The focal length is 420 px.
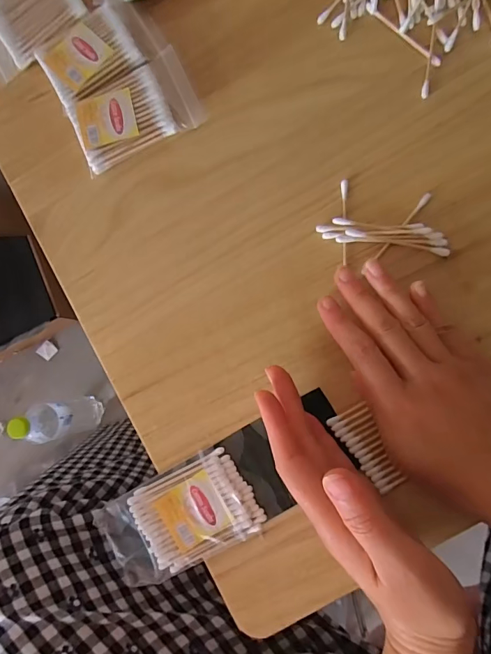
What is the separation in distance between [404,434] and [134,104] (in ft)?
0.97

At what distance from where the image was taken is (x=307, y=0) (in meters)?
0.32

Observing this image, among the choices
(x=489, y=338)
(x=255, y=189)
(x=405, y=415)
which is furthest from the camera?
(x=255, y=189)

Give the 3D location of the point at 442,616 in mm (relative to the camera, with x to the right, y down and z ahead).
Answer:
(92, 135, 196)

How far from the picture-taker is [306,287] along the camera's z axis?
11.76 inches

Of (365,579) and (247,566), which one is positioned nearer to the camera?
(365,579)

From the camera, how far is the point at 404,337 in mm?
257

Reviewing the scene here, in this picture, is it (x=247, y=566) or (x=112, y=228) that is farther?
(x=112, y=228)

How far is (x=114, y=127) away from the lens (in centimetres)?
31.2

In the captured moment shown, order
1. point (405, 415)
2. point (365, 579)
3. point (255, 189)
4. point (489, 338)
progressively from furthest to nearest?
point (255, 189) > point (489, 338) > point (405, 415) > point (365, 579)

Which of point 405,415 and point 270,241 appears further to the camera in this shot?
point 270,241

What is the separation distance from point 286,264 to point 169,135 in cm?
13.1

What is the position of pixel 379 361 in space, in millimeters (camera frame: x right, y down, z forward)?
(80, 21, 252)

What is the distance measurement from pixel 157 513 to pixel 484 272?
280 millimetres

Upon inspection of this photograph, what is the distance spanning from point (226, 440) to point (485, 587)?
0.24 meters

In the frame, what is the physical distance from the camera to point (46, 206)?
33.0 cm

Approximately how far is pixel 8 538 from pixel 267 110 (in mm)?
367

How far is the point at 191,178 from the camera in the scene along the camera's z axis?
1.041ft

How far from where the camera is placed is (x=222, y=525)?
28.6cm

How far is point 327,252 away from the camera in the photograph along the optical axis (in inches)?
11.79

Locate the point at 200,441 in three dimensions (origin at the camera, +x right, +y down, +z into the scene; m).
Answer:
(-0.032, 0.082, 0.301)

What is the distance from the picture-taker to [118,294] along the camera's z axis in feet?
1.04

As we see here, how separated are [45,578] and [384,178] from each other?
0.37 metres
